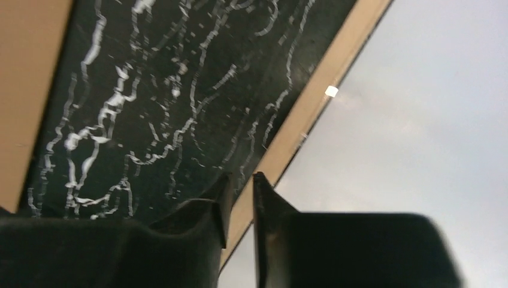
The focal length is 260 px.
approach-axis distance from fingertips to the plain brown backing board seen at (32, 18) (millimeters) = 177
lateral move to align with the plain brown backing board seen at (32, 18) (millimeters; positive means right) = -206
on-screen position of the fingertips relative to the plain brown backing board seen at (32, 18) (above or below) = below
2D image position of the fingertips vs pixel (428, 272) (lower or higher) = higher
